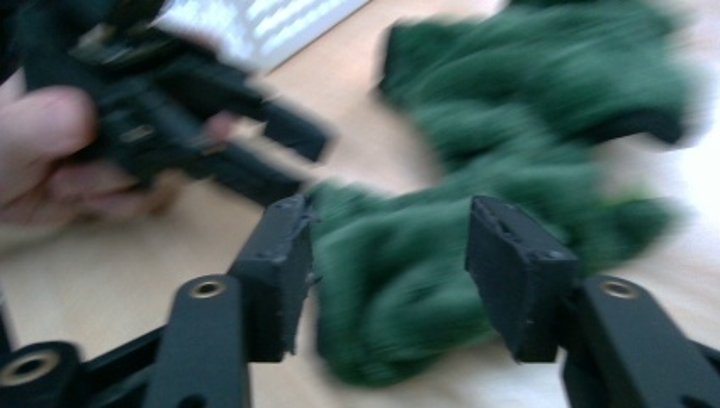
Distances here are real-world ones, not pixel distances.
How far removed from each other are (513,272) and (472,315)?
4.9 cm

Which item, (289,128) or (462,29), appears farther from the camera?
(462,29)

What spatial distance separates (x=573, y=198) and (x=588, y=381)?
10.6 cm

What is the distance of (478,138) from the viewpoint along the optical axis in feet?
0.632

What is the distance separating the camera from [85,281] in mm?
212

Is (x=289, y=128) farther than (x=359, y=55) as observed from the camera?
No

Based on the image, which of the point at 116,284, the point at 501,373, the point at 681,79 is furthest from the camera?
the point at 116,284

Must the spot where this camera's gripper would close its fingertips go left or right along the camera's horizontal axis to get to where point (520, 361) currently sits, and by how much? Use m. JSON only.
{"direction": "right", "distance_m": 0.024}

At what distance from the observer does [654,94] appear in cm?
16.8

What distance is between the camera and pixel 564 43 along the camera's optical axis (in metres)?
0.191

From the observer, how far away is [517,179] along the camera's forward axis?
16.3 centimetres

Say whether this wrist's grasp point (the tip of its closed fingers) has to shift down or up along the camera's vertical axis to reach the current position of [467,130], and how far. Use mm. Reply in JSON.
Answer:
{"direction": "up", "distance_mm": 45}

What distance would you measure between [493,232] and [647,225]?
0.110 meters

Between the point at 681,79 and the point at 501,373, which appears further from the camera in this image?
the point at 681,79

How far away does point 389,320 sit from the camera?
14.5cm

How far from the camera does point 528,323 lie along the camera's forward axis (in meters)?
0.072

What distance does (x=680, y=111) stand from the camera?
0.548 feet

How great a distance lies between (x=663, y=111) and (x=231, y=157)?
0.632 ft

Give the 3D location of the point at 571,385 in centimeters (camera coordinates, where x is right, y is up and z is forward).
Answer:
(4.0, -3.4, 6.8)

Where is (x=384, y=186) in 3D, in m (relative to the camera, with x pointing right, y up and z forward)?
(0.015, 0.010, 0.213)

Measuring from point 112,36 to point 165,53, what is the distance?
2.2 centimetres

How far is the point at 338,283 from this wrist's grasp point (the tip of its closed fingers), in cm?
4.7

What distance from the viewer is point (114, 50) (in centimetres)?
15.9

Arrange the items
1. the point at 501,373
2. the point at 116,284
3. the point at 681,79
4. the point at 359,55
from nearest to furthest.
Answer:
1. the point at 501,373
2. the point at 681,79
3. the point at 116,284
4. the point at 359,55

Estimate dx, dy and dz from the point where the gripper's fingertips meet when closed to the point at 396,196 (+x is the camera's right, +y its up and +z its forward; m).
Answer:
(0.012, 0.011, 0.094)

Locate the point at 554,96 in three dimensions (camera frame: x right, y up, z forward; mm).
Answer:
(98, 54, 184)
